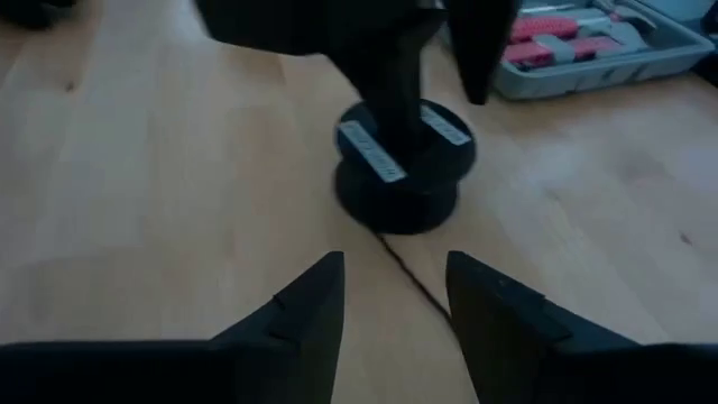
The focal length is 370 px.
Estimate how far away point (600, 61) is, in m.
0.26
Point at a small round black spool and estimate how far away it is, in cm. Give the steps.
Location: (402, 207)
Opposite edges: (337, 195), (475, 148)
Size in pixels = sqrt((475 - 337)**2 + (195 - 148)**2) = 146 px
Physical size ~ 7.3 cm
Depth = focal length * physical size / size in pixels = 370 * 7.3 / 146 = 18.5 cm
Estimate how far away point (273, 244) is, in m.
0.17
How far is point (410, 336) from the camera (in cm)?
14.7
